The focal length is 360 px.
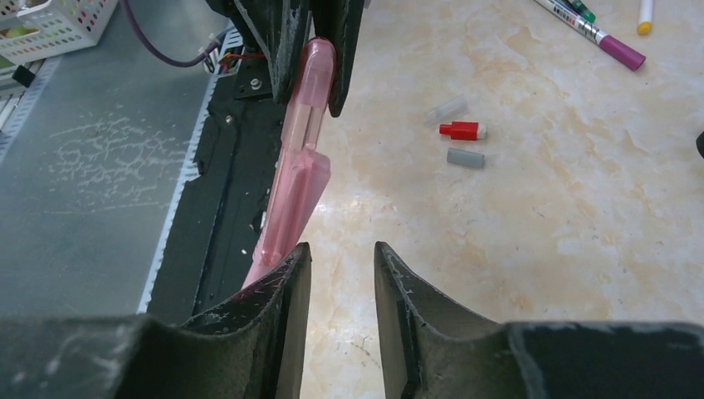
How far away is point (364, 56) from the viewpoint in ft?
1.36

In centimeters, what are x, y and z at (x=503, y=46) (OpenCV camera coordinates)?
(15.4, -15.9, 36.4)

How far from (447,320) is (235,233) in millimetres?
309

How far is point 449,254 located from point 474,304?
0.04 m

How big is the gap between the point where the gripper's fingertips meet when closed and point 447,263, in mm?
159

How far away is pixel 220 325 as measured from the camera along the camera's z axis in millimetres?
69

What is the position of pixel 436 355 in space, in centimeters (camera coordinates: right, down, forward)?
(1.2, 2.2, 5.1)

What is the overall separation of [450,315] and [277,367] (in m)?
0.04

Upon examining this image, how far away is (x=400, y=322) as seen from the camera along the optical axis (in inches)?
3.32

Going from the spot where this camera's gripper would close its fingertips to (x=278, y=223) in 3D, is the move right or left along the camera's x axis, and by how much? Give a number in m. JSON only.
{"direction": "left", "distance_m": 0.023}

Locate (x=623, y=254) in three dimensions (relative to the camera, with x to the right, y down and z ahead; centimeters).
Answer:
(19.1, 3.7, 25.1)

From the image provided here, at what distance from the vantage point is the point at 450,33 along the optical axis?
0.39 metres

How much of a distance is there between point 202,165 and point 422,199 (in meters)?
0.25

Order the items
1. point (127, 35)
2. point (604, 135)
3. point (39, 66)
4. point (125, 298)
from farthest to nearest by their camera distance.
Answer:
point (39, 66) > point (127, 35) > point (125, 298) > point (604, 135)

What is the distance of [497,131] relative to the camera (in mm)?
322

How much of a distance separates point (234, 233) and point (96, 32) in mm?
519

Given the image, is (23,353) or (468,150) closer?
(23,353)

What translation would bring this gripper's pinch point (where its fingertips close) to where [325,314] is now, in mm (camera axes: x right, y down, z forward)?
(-18, 71, 144)

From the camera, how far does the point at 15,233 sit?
446 millimetres

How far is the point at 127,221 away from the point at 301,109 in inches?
14.50

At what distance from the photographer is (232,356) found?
0.05 metres

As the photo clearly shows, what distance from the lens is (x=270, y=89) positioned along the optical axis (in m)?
0.42

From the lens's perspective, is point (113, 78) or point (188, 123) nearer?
point (188, 123)

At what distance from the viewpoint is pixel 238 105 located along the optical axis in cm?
43.0

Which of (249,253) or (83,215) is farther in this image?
(83,215)

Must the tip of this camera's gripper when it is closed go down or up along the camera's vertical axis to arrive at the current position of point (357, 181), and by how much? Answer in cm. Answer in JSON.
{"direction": "up", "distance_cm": 4.0}

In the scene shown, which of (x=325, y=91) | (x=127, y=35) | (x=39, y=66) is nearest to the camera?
(x=325, y=91)
